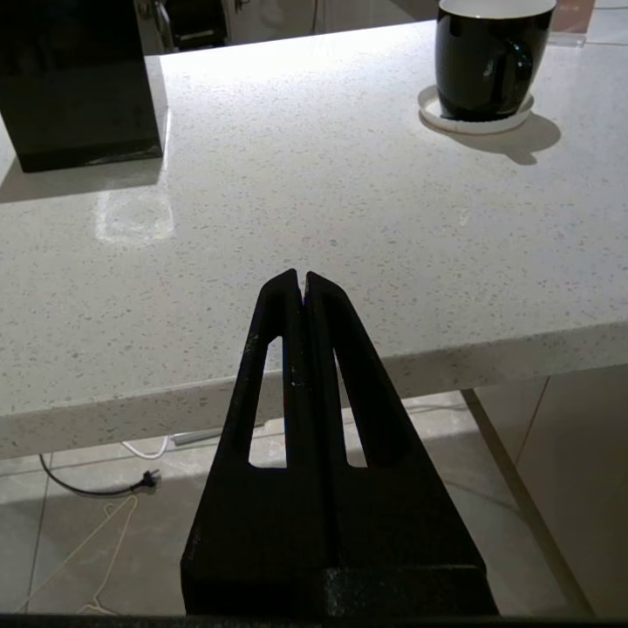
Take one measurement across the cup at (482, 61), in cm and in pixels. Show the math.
Real size ≈ 8.4 cm
Opposite edges: (435, 61), (541, 61)
Apparent size = 541 - 435 = 106 px
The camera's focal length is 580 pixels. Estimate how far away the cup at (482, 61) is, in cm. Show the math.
Depth = focal length · real size / apparent size = 580 · 8.4 / 106 = 46.0 cm
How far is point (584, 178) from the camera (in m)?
0.44
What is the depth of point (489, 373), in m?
0.34
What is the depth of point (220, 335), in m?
0.35
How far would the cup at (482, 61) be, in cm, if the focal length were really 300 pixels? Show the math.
Depth = focal length · real size / apparent size = 300 · 8.4 / 106 = 23.8 cm
